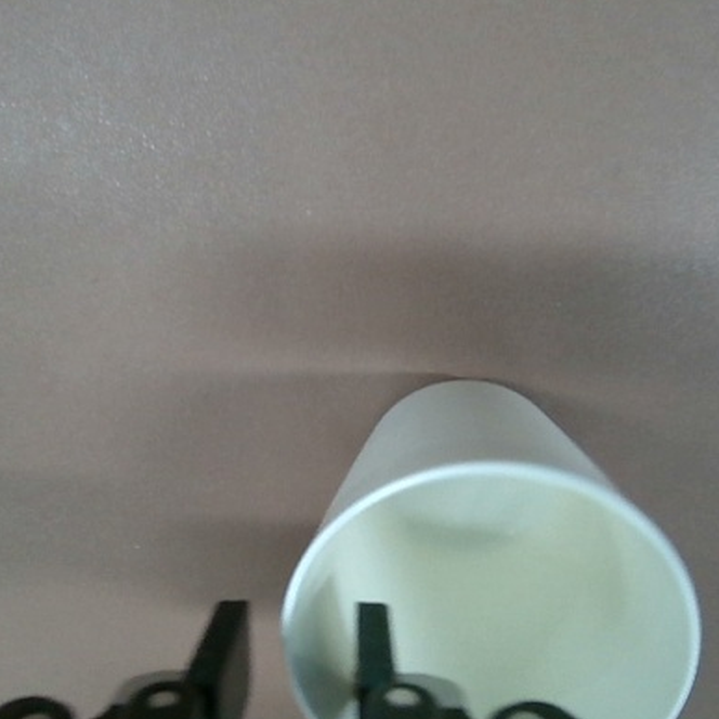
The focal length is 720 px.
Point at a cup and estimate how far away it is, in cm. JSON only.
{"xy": [530, 586], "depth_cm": 18.4}
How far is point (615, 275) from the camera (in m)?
0.20
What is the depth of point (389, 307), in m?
0.20
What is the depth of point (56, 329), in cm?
20.3
